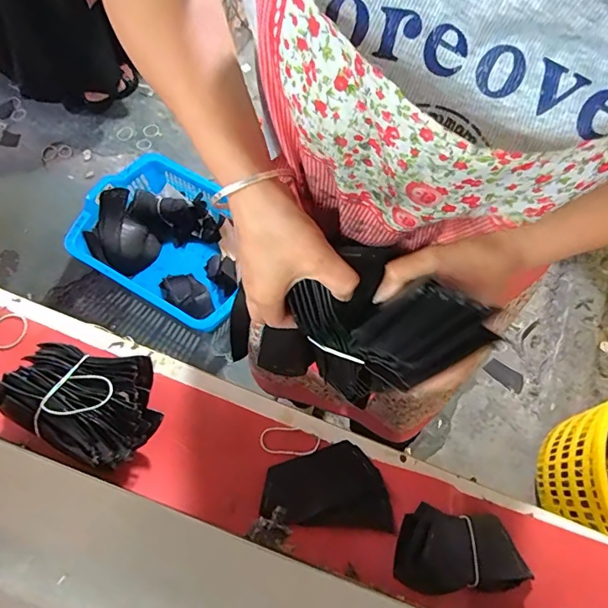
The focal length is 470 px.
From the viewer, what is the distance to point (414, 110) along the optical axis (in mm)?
185

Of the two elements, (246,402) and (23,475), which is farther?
(246,402)

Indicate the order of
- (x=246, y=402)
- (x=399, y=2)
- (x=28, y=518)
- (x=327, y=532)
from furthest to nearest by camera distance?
(x=246, y=402), (x=327, y=532), (x=28, y=518), (x=399, y=2)

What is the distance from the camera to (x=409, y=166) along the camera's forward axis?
213mm

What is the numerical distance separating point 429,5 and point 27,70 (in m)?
1.595

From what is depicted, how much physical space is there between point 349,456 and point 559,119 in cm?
40.4

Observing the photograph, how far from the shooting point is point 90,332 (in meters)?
0.575

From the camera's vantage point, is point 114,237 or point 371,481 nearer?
point 371,481

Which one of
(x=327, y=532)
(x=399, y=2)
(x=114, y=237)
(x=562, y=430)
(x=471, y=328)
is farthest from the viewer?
(x=114, y=237)

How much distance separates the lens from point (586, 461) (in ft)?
3.208

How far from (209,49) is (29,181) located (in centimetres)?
154.9

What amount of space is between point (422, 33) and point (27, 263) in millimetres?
1565

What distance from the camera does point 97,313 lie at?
1387 mm

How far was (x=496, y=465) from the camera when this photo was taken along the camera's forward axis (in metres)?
1.226

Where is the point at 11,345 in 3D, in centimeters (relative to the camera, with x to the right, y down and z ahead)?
(-35.0, 5.0, 55.7)

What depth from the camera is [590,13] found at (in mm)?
164

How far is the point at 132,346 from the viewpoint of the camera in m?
0.560

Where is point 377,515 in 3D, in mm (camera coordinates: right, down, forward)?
(76, 218, 481)

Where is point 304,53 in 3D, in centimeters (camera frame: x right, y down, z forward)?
(0.0, -11.6, 21.6)

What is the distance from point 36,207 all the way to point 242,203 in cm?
154.2

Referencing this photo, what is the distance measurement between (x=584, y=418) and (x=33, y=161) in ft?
6.037

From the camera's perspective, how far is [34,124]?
65.68 inches
